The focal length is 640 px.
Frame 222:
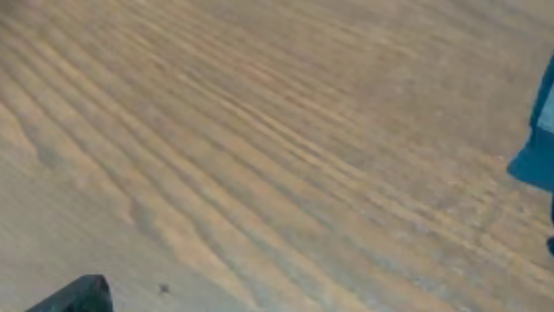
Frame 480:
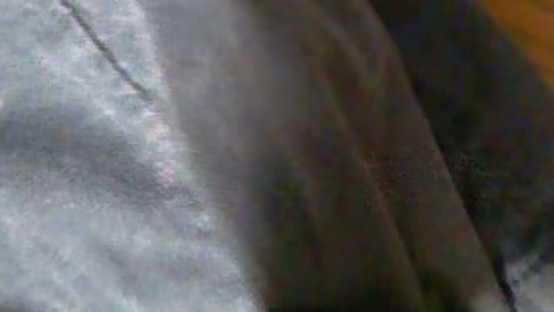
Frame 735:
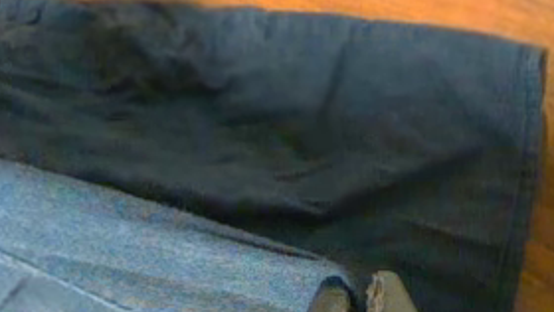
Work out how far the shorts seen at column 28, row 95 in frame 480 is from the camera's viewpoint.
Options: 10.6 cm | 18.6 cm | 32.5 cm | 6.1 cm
10.6 cm
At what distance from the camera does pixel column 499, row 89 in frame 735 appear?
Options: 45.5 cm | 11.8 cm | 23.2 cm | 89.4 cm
45.5 cm
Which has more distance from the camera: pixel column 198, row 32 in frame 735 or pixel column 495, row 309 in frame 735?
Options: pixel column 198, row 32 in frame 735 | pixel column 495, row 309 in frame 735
pixel column 198, row 32 in frame 735
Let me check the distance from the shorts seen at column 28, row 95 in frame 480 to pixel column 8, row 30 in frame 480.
1.1 cm
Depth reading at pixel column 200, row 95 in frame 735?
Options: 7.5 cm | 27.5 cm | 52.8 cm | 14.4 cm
52.8 cm
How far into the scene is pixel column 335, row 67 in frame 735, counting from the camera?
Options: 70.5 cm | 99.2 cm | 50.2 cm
50.2 cm
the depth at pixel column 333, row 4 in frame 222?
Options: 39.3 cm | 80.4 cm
39.3 cm
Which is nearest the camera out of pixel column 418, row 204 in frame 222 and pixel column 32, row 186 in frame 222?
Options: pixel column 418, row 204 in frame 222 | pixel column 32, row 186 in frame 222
pixel column 418, row 204 in frame 222
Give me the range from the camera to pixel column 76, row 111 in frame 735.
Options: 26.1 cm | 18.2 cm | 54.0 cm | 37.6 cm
54.0 cm
